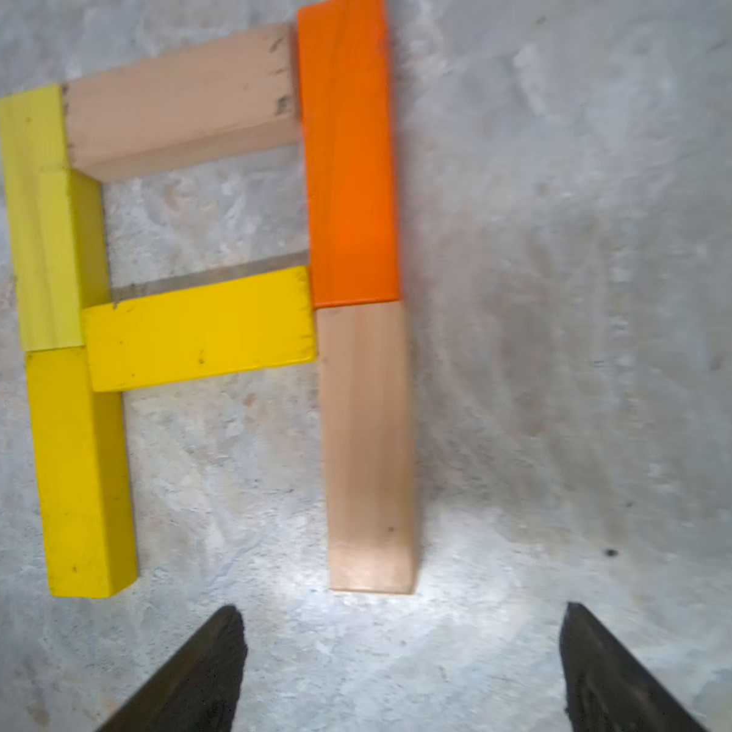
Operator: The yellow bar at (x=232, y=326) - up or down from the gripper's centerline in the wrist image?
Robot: up
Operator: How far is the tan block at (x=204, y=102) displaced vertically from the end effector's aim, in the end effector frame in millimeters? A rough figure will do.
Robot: 107 mm up
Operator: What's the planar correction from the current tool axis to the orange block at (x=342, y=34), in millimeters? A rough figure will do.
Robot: 19 mm left; 124 mm up
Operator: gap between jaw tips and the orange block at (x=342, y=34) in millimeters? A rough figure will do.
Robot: around 162 mm
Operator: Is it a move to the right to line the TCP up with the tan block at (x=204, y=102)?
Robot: no
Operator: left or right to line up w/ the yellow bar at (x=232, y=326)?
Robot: left
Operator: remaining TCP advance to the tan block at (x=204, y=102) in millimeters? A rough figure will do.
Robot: around 105 mm
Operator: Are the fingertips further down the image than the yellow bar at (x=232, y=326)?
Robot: yes
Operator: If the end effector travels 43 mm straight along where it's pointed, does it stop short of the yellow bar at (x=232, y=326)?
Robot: yes
